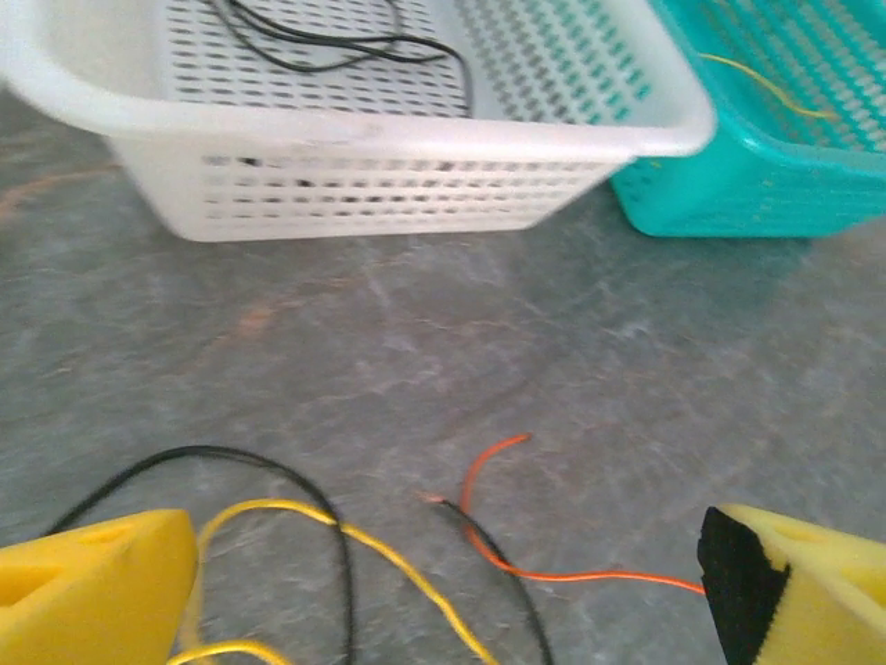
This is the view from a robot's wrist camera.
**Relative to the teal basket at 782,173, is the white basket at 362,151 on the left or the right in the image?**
left

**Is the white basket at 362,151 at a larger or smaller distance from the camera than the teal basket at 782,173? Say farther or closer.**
closer

